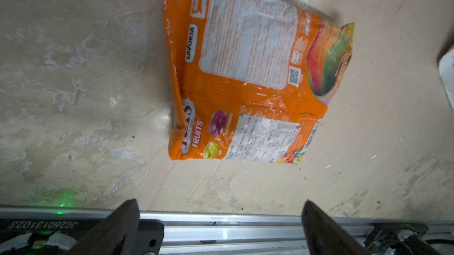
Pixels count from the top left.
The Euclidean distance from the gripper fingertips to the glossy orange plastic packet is 92mm.
